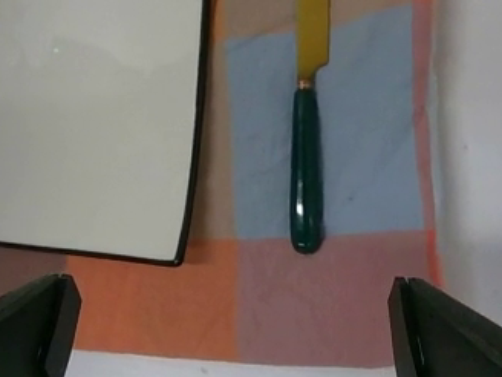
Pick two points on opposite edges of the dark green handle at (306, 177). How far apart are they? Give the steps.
Actual size ≈ 8.1 cm
Edges: (306, 88), (306, 253)
Apparent size = 253 - 88 = 165 px
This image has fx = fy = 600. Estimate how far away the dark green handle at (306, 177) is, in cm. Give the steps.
Depth = focal length × actual size / apparent size = 600 × 8.1 / 165 = 29.5 cm
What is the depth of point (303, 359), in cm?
30.6
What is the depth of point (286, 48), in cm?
29.7
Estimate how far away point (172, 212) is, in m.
0.315
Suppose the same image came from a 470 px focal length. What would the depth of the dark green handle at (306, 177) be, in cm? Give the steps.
Depth = focal length × actual size / apparent size = 470 × 8.1 / 165 = 23.1 cm
